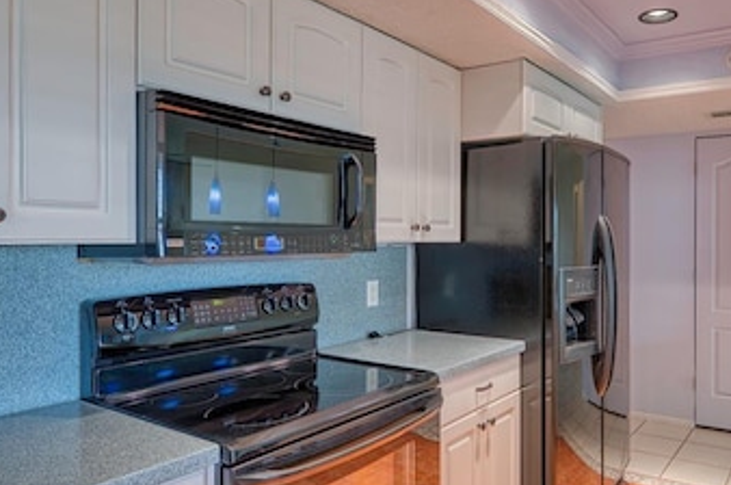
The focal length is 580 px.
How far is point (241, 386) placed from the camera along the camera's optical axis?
1930 millimetres

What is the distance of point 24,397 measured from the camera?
5.53 feet

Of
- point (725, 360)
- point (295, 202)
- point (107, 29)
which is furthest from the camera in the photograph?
point (725, 360)

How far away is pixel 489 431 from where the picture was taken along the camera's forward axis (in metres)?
2.24

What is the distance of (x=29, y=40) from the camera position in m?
1.46

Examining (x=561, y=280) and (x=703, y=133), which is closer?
(x=561, y=280)

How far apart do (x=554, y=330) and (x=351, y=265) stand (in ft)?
2.99

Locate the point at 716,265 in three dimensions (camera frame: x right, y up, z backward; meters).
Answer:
(2.47, -0.16, -3.70)

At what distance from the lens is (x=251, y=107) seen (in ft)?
6.13

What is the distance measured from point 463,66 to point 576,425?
68.2 inches

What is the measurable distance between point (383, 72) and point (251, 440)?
1460 millimetres

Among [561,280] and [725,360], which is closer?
[561,280]

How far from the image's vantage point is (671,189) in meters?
3.89

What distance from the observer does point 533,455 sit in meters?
2.45

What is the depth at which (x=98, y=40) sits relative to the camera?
1.56 meters

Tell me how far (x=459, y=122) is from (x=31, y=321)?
1.78 m

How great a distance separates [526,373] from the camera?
7.93ft

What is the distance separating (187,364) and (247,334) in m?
0.23

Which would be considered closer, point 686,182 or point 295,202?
point 295,202

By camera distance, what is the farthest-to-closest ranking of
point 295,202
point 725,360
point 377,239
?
1. point 725,360
2. point 377,239
3. point 295,202

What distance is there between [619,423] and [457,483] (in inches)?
49.6

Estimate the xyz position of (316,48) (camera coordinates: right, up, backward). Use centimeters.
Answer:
(-14, 65, -205)

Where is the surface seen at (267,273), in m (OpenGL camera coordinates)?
(-0.33, -0.11, -2.22)
